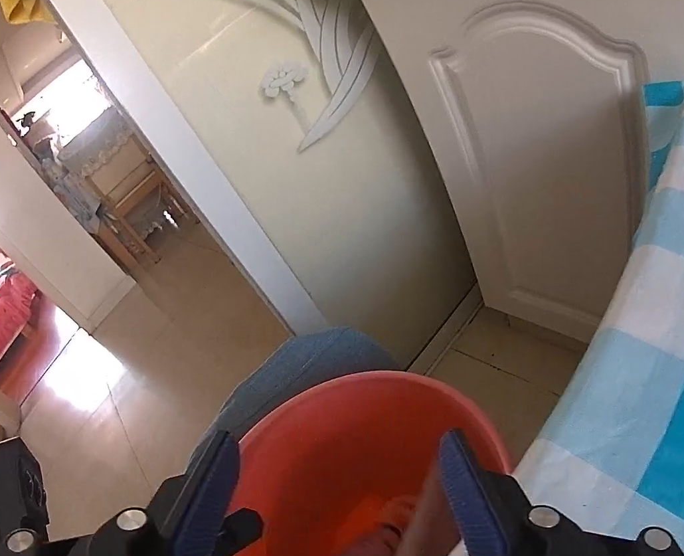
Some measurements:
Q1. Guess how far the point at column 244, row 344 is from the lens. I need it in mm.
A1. approx. 1283 millimetres

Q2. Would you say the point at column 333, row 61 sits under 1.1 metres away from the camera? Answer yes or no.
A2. yes

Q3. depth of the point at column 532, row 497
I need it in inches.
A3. approx. 4 inches

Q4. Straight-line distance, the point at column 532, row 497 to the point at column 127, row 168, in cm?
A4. approx. 242 centimetres

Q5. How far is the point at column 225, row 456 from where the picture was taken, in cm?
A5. approx. 9 centimetres

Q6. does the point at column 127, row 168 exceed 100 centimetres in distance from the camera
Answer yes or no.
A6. yes

